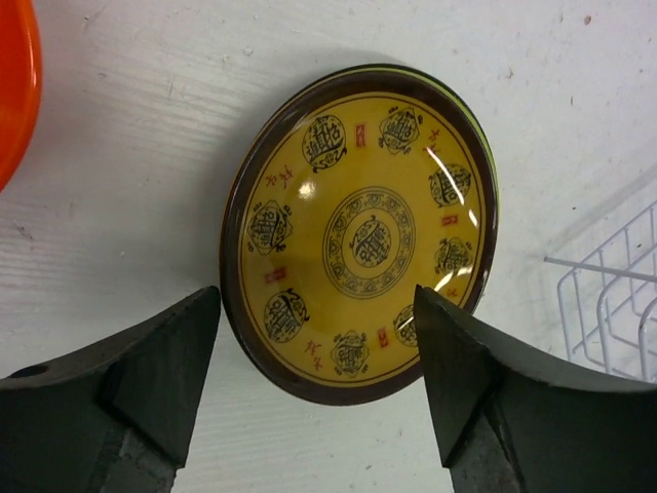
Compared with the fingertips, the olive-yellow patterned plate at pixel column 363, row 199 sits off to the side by 2.2 cm right.
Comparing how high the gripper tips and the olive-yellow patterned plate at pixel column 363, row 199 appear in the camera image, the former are lower.
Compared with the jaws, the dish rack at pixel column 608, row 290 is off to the right.
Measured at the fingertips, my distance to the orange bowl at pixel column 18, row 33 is 11.4 cm.
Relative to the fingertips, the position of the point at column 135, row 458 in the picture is lower.
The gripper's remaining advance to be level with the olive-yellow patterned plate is 6.1 cm.
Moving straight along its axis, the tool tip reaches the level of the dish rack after 9.7 cm.
